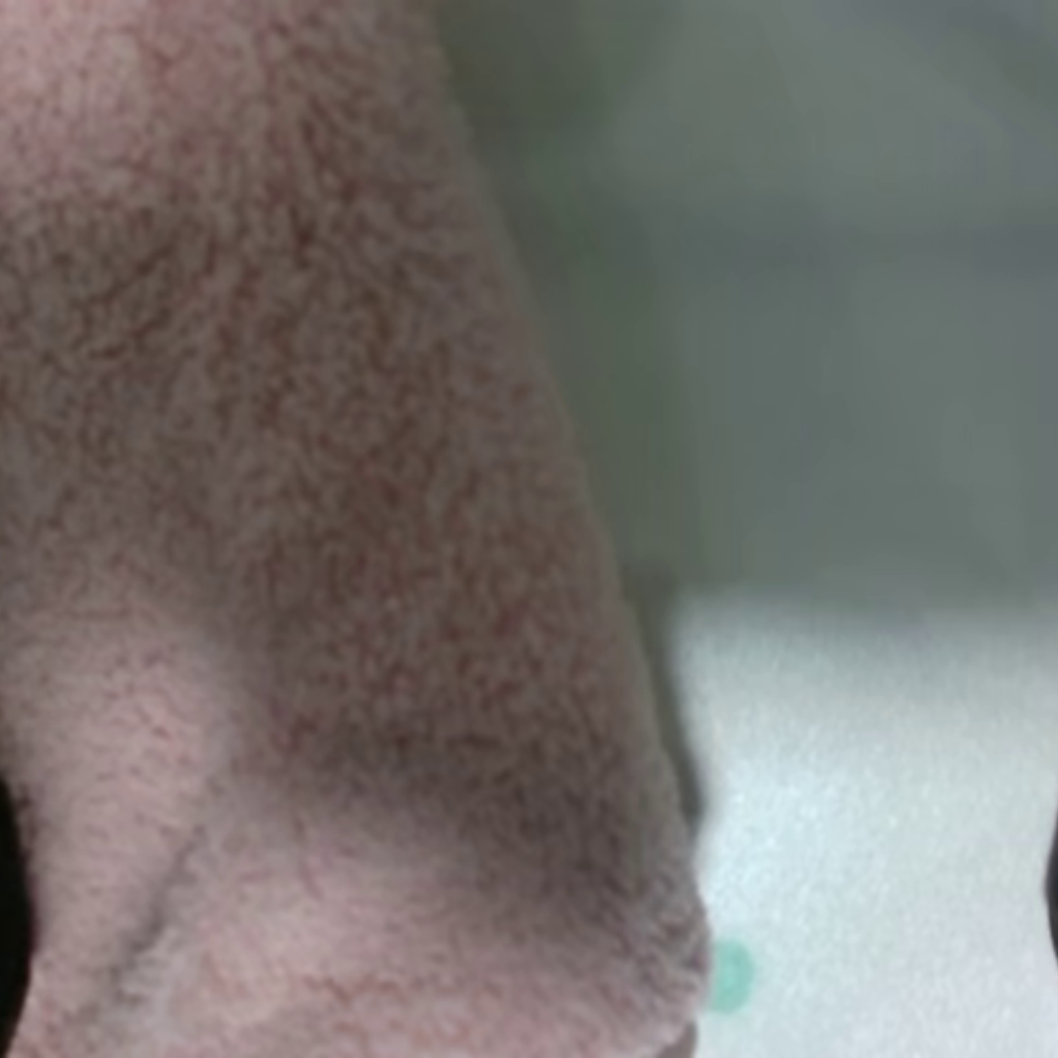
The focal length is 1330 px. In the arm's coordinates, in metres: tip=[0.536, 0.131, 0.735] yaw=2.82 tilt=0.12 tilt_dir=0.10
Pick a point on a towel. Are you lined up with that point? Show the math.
Towel: at (212, 508)
Going straight down, the gripper lands at: (522, 864)
Offset right in the picture ≈ -0.024 m
Offset up in the picture ≈ 0.037 m
Picture right, in the arm's axes = (cos(yaw), sin(yaw)) = (cos(2.82), sin(2.82)) = (-0.949, 0.316)
Picture up, in the arm's axes = (-sin(yaw), cos(yaw)) = (-0.316, -0.949)
Move = offset right * picture right + offset up * picture up = -0.024 * (-0.949, 0.316) + 0.037 * (-0.316, -0.949) = (0.011, -0.043) m
New position = tip + move = (0.536, 0.131) + (0.011, -0.043) = (0.547, 0.088) m
Distance to move = sqrt(0.011^2 + (-0.043)^2) = 0.044 m
Lined up (within 0.02 m)? 0.044 >= 0.02, so no
